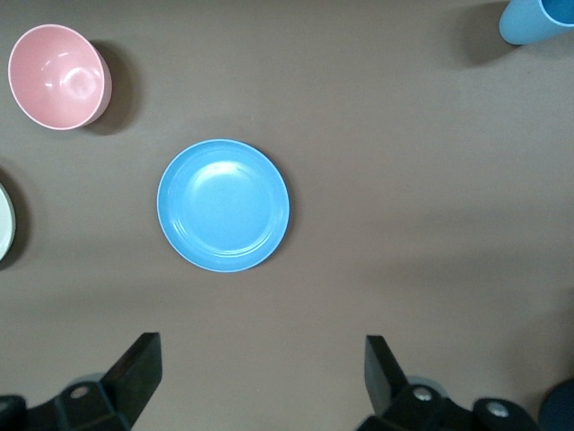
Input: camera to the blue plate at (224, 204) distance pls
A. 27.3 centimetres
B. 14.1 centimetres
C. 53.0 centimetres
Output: C
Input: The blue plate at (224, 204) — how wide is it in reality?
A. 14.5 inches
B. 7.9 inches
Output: B
